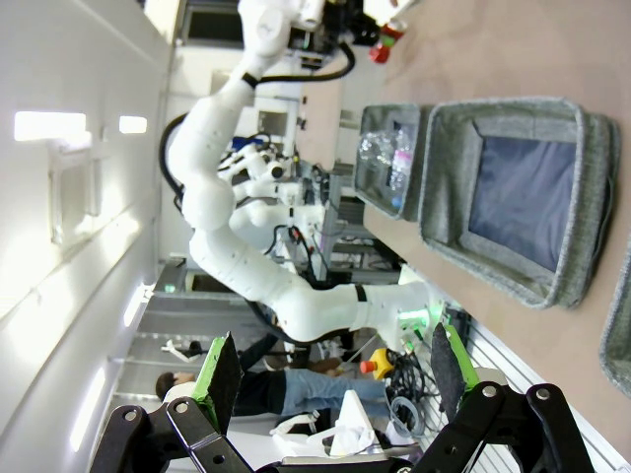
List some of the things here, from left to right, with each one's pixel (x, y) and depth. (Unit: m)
gray fabric basket: [381, 117], 0.840 m
clear plastic bottle: [401, 162], 0.700 m
gray fabric basket: [456, 131], 0.526 m

